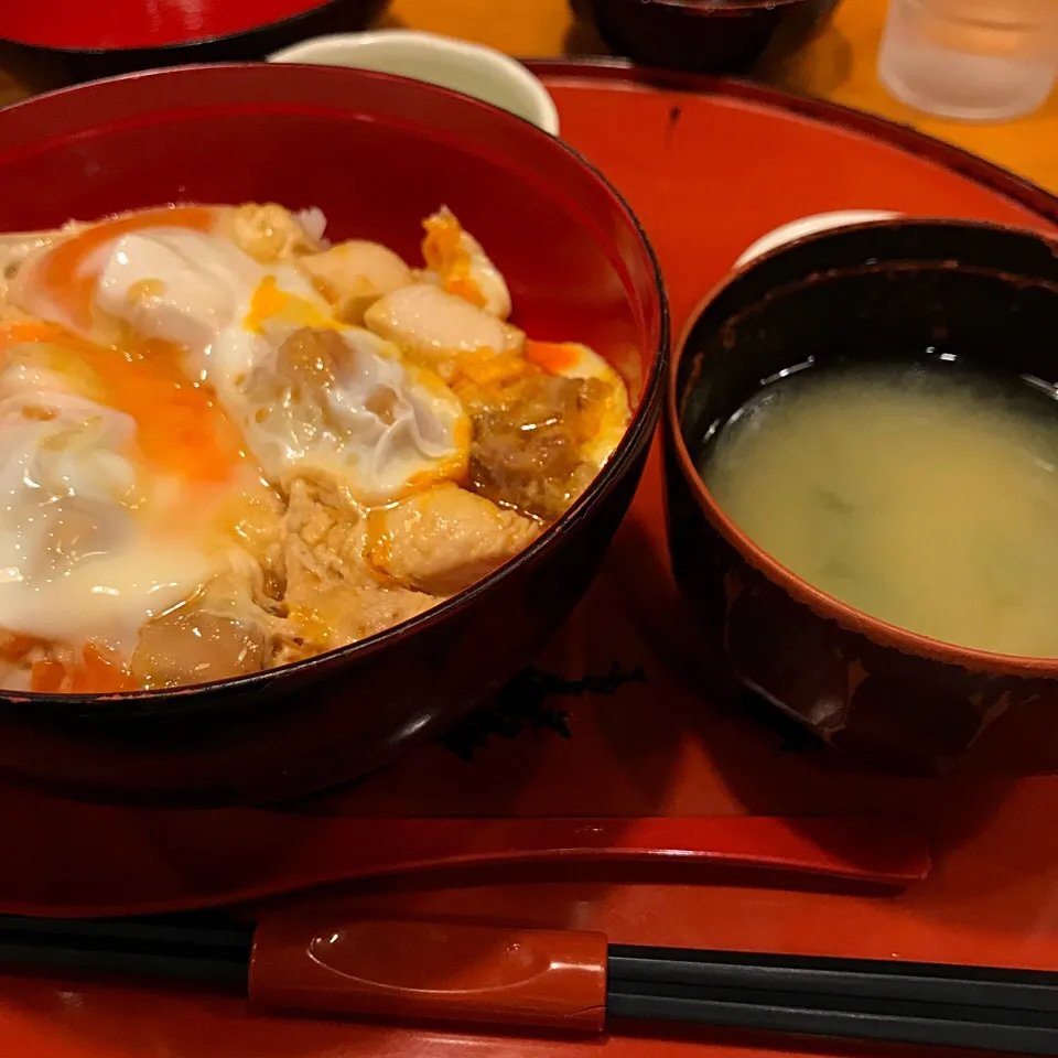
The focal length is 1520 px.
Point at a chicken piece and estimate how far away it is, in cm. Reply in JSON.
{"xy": [444, 539], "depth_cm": 31.9}
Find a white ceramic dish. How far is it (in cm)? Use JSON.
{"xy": [435, 67], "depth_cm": 44.7}
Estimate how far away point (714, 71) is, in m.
0.47
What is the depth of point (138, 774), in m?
0.28
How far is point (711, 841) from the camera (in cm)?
31.5
